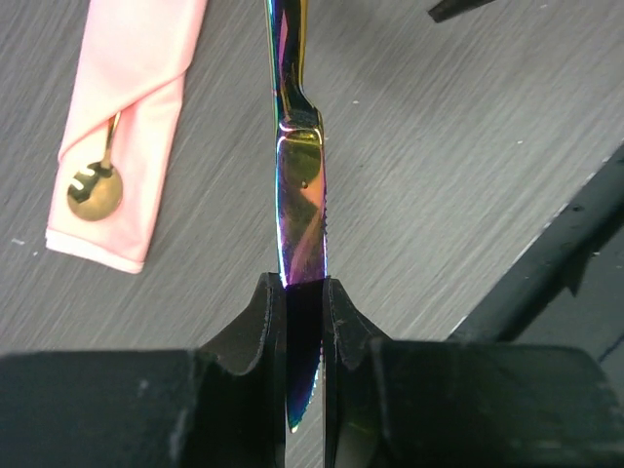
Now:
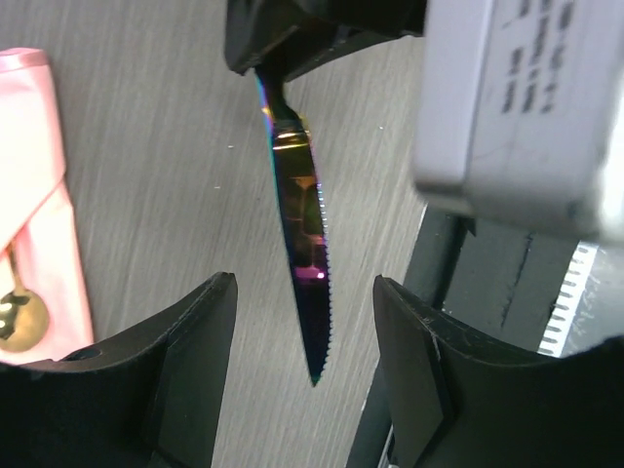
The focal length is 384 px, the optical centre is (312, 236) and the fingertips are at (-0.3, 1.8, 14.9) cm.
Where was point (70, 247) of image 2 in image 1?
[165, 141]
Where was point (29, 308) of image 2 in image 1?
[108, 183]
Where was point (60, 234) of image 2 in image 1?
[161, 125]
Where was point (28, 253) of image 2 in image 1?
[127, 131]
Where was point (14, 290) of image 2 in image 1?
[101, 161]
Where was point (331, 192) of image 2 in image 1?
[437, 189]
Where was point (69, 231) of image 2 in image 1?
[170, 126]
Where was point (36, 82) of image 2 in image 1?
out of view
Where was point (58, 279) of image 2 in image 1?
[144, 167]
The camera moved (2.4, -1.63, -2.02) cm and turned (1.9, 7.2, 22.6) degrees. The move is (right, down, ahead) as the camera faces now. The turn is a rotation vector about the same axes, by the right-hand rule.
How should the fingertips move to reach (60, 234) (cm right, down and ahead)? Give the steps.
In image 1: (161, 125)
Lens distortion: small
With the camera's turn undone = (161, 125) rotated by (-1.9, -7.2, -22.6) degrees = (73, 211)
Disparity in y = 211 − 234 = -23 px
Pixels from centre = 211 − 236 = -25 px
Depth = (focal length × move down − pixels from centre × move ahead) / disparity = (384 × (-1.63) − (-25) × (-2.02)) / (-23) = (-625.92 − 50.5) / (-23) = -676.42 / (-23) = 29.4 cm
Right of the camera ≈ -19.5 cm
Down from the camera ≈ -0.1 cm
Offset = (right, down, depth) − fingertips = (-19.5, -0.1, 29.4) − (-0.3, 1.8, 14.9) = (-19.2, -1.9, 14.5) cm
Between the fingers? no
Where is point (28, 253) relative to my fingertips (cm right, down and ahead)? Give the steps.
In image 1: (127, 131)
Lens distortion: small
With the camera's turn undone = (127, 131) rotated by (-1.9, -7.2, -22.6) degrees = (39, 231)
Disparity in y = 231 − 253 = -22 px
Pixels from centre = 231 − 236 = -5 px
Depth = (focal length × move down − pixels from centre × move ahead) / disparity = (384 × (-1.63) − (-5) × (-2.02)) / (-22) = (-625.92 − 10.1) / (-22) = -636.02 / (-22) = 28.9 cm
Right of the camera ≈ -21.7 cm
Down from the camera ≈ 1.3 cm
Offset = (right, down, depth) − fingertips = (-21.7, 1.3, 28.9) − (-0.3, 1.8, 14.9) = (-21.4, -0.5, 14.0) cm
Between the fingers? no
